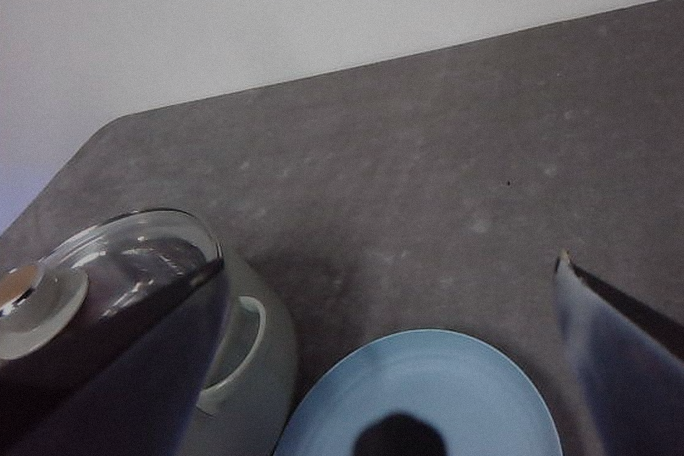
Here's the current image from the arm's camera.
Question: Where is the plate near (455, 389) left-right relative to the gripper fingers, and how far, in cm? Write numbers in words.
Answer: Five centimetres right

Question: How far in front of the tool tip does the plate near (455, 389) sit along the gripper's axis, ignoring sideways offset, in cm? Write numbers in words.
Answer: Twenty centimetres

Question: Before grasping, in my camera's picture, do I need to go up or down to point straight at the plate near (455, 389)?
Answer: Down

